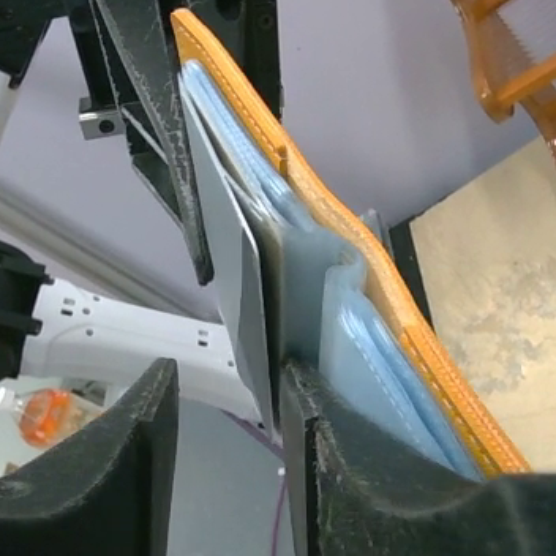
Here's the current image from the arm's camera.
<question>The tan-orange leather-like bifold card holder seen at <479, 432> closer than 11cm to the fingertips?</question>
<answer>Yes</answer>
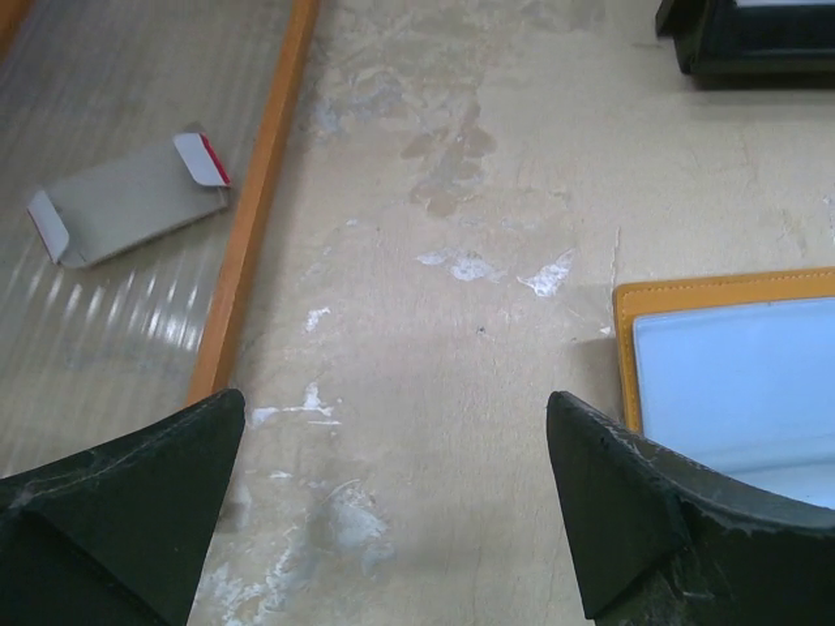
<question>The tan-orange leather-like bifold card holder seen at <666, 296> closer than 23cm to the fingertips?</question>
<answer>Yes</answer>
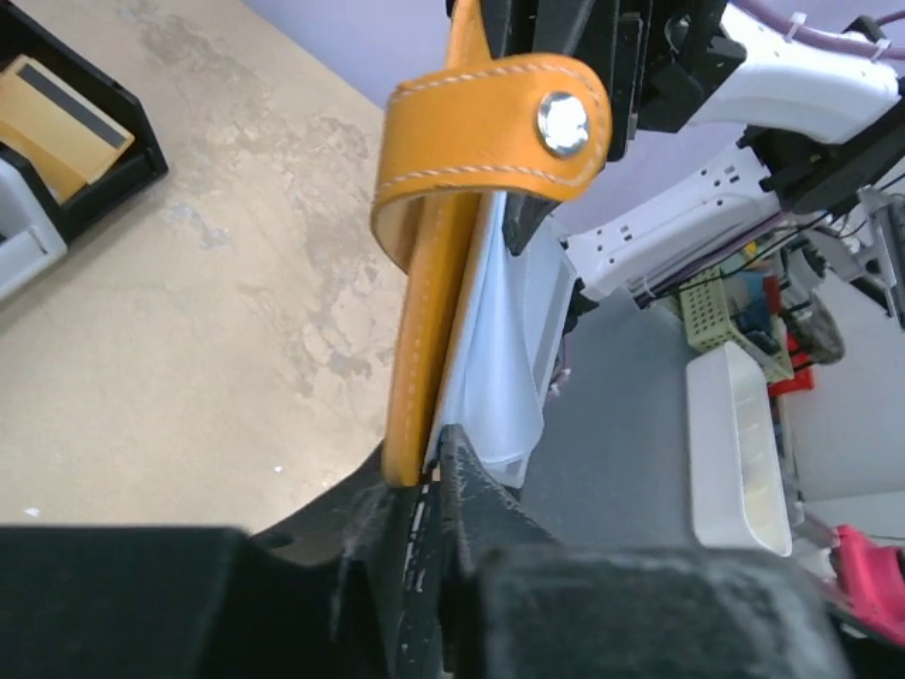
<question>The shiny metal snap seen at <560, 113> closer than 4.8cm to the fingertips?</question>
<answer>No</answer>
